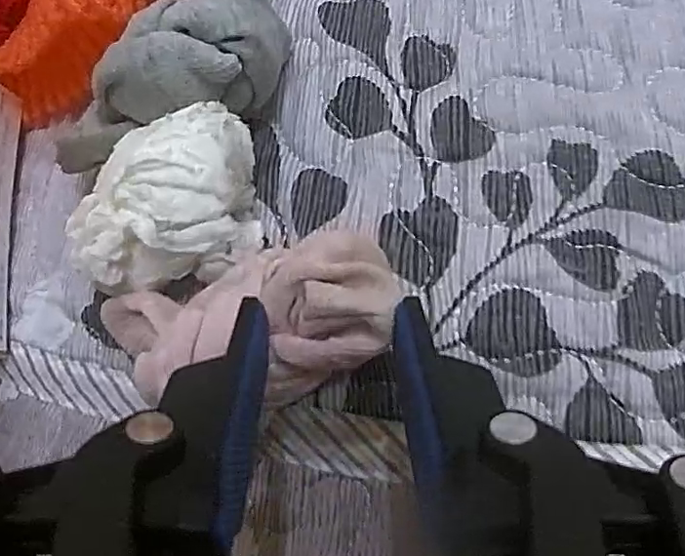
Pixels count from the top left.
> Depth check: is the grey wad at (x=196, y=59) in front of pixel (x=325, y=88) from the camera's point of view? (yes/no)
yes
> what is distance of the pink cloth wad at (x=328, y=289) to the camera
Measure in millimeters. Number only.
132
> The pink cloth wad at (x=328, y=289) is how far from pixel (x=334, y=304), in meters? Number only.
0.004
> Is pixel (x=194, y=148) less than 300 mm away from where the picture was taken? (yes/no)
yes
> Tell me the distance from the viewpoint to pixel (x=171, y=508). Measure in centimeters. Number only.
7.0
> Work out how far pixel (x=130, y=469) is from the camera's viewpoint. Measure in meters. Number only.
0.073
